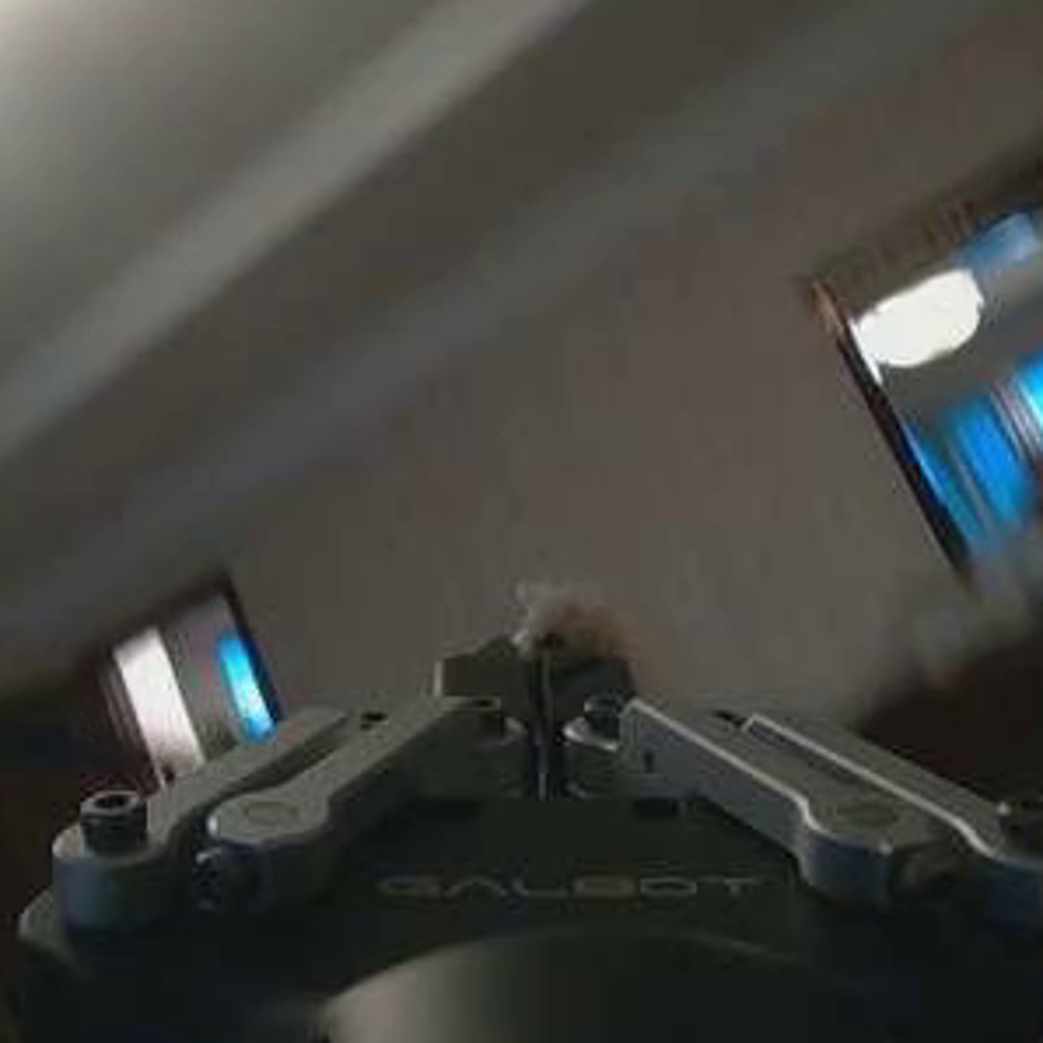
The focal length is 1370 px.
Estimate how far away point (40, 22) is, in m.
2.550
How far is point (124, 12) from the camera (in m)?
2.614
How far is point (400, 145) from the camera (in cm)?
326.1
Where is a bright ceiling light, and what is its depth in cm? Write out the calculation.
Pixel: (929, 320)
Opposite edges: (865, 352), (981, 294)
Span in the image = √((981 − 865)² + (352 − 294)²) = 130 px
True span ≈ 31.9 cm
Distance = focal length × true span / span in the image = 1370 × 31.9 / 130 = 336.2 cm
